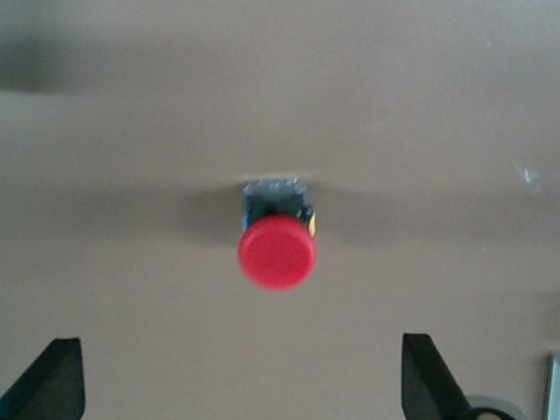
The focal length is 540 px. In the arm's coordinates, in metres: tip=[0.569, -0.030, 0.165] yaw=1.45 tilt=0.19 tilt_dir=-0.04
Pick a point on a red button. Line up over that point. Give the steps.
Red button: pixel (278, 246)
Spot straight below the gripper: (257, 167)
Error right in the picture ≈ 0.012 m
Error up in the picture ≈ -0.017 m
Picture right, in the arm's axes = (cos(yaw), sin(yaw)) = (cos(1.45), sin(1.45)) = (0.121, 0.993)
Picture up, in the arm's axes = (-sin(yaw), cos(yaw)) = (-0.993, 0.121)
Move = error right * picture right + error up * picture up = 0.012 * (0.121, 0.993) + (-0.017) * (-0.993, 0.121) = (0.018, 0.010) m
Target = tip + move = (0.569, -0.030) + (0.018, 0.010) = (0.587, -0.020) m
Length of the move = sqrt(0.018^2 + 0.010^2) = 0.021 m
Already lined up (within 0.02 m)? 0.021 >= 0.02, so no
